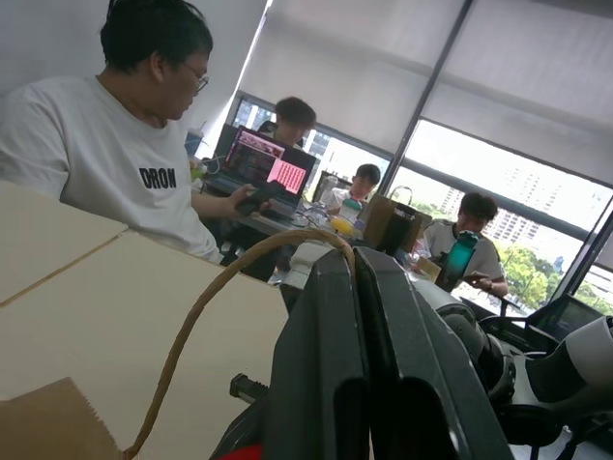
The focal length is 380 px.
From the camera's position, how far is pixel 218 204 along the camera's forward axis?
1152 millimetres

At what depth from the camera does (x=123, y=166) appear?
0.83m

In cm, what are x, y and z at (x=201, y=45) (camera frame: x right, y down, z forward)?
(-23.0, -40.3, 83.4)

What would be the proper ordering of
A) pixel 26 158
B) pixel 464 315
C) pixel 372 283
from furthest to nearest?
1. pixel 26 158
2. pixel 464 315
3. pixel 372 283

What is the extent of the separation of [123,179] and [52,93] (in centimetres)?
20.2

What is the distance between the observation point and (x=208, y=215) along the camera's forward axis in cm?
116.1

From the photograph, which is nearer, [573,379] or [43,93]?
[573,379]

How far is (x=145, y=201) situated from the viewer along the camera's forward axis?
88.3cm

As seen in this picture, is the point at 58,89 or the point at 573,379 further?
the point at 58,89

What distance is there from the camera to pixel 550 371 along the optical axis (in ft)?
1.10

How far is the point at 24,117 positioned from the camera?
0.69 metres

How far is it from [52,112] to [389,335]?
0.84 m

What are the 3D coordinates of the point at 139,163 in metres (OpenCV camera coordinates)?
(-0.376, -0.149, 0.856)

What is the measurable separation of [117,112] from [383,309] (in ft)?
2.95

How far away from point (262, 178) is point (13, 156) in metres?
0.91

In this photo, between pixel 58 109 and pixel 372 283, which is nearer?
pixel 372 283

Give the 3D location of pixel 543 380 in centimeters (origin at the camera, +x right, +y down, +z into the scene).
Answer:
(21.1, 13.4, 33.8)

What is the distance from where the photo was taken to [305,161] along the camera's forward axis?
151.4 centimetres

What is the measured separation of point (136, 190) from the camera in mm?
858

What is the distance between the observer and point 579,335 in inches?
12.97

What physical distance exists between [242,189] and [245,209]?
6.4 cm

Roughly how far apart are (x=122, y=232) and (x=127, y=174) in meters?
0.21

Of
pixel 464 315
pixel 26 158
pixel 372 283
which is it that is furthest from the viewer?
pixel 26 158
